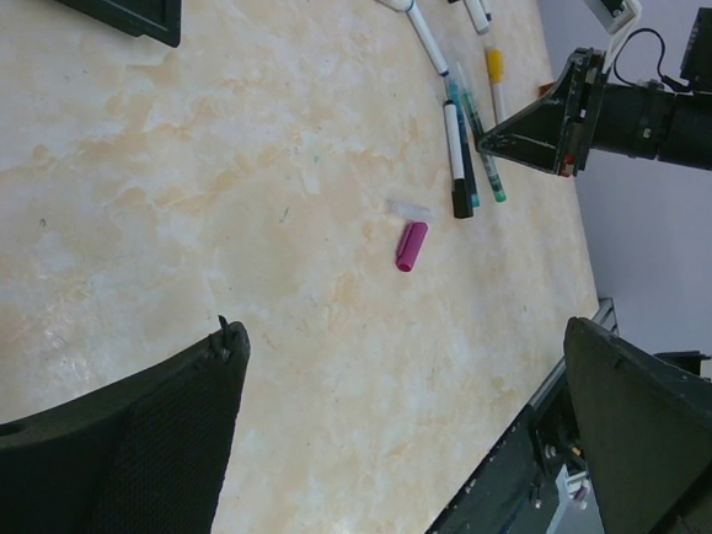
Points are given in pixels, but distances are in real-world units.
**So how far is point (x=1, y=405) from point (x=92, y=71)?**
Approximately 5.2 inches

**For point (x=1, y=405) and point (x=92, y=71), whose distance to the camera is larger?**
Point (x=92, y=71)

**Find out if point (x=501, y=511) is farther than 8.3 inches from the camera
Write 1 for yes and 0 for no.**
1

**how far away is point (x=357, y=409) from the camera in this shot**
Approximately 12.7 inches

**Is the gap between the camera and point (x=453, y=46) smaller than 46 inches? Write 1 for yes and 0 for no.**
1

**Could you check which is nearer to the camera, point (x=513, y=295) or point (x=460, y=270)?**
Point (x=460, y=270)

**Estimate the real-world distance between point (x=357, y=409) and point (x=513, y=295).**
Approximately 10.4 inches

